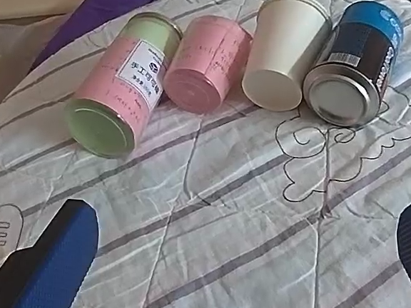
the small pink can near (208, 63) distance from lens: 36.8 cm
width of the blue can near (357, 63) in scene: 5.7 cm
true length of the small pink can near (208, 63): 9.0 cm
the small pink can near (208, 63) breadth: 5.9 cm
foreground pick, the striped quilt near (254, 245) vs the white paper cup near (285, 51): the striped quilt
